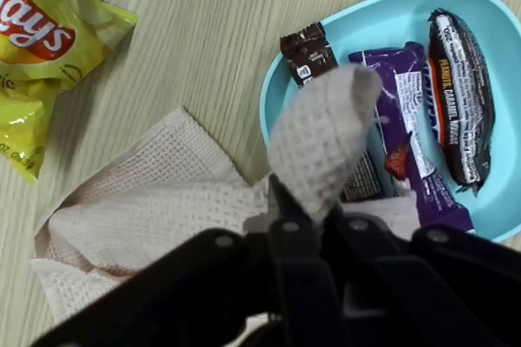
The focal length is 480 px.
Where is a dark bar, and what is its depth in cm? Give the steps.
Pixel: (463, 101)
Edges: (451, 13), (476, 195)
Span in the image = sqrt((476 - 451)^2 + (195 - 13)^2) = 184 px
Actual span ≈ 12.6 cm
Depth = focal length * actual span / span in the image = 480 * 12.6 / 184 = 32.9 cm
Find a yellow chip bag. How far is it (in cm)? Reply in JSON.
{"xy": [10, 56], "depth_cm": 30.3}
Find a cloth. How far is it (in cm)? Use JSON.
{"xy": [324, 134], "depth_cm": 14.8}
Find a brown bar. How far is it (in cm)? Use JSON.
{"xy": [308, 53], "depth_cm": 32.3}
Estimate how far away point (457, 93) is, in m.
0.329
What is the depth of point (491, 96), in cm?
32.3
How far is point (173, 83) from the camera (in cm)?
36.8
